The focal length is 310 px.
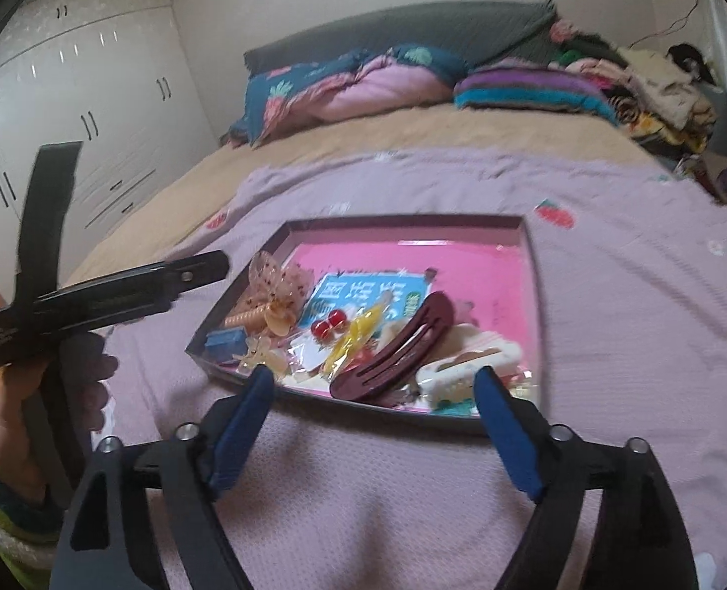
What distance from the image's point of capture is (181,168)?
82.63 inches

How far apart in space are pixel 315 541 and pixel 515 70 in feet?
4.213

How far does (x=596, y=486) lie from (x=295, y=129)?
140.5 cm

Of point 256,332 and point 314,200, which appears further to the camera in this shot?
point 314,200

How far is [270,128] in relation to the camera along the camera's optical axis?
3.693 ft

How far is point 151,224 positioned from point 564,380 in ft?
3.510

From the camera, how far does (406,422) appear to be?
0.185 meters

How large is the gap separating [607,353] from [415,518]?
0.625 ft

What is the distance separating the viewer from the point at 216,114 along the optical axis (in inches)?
86.57

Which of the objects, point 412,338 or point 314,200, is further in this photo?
point 314,200

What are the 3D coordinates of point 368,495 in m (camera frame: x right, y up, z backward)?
(0.002, -0.130, -0.166)

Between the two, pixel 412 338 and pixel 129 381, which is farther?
pixel 129 381

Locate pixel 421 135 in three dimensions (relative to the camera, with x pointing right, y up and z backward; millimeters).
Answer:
(149, 416, -706)

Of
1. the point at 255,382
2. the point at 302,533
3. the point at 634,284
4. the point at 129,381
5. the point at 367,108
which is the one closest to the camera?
the point at 255,382

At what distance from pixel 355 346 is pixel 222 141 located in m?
2.752

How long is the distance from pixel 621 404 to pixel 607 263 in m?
0.164

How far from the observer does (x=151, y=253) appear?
1.948 ft

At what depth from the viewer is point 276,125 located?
112.2 centimetres

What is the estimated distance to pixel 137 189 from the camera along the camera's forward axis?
1.755 metres

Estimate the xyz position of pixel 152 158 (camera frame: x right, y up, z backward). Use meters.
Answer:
(-1.692, 1.075, -1.818)

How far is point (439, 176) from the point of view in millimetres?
467

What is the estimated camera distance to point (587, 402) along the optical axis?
0.165 meters

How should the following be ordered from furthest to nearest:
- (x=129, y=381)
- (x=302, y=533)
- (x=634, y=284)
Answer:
1. (x=129, y=381)
2. (x=634, y=284)
3. (x=302, y=533)
